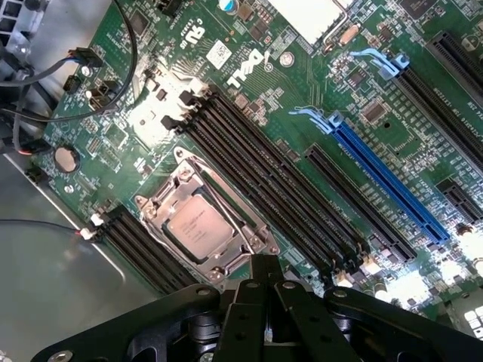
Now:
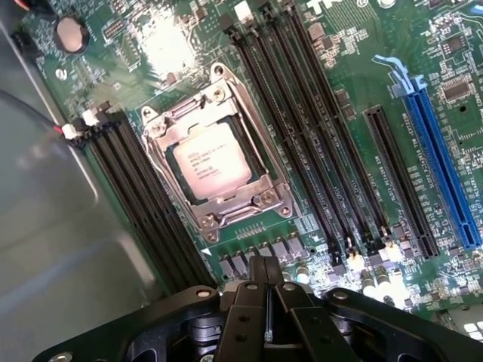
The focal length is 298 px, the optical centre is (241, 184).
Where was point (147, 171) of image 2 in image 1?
[154, 246]
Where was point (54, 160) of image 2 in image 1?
[83, 257]
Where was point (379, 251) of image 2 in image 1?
[360, 267]
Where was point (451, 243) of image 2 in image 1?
[428, 241]
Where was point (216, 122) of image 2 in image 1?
[191, 195]
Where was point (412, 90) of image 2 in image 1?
[330, 130]
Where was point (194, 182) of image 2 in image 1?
[192, 247]
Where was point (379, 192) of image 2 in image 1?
[346, 213]
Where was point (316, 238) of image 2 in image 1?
[308, 265]
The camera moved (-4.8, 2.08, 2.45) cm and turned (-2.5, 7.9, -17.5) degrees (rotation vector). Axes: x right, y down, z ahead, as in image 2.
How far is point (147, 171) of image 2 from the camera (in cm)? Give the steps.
In image 1: (154, 246)
Lens distortion: small
With the camera's turn undone = (154, 246) rotated by (2.5, -7.9, 17.5) degrees = (95, 199)
Disparity in x = 95 - 147 = -52 px
Pixels from centre = 95 - 241 = -146 px
Depth = (focal length × move right - pixels from centre × move ahead) / disparity = (298 × (-4.8) - (-146) × 2.45) / (-52) = (-1430.4 - (-357.7)) / (-52) = -1072.7 / (-52) = 20.6 cm
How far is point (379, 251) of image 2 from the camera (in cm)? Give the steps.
In image 1: (360, 267)
Lens distortion: small
With the camera's turn undone = (360, 267) rotated by (2.5, -7.9, 17.5) degrees = (287, 275)
Disparity in x = 287 - 379 = -92 px
Pixels from centre = 287 - 241 = 46 px
Depth = (focal length × move right - pixels from centre × move ahead) / disparity = (298 × (-4.8) - 46 × 2.45) / (-92) = (-1430.4 - 112.7) / (-92) = -1543.1 / (-92) = 16.8 cm
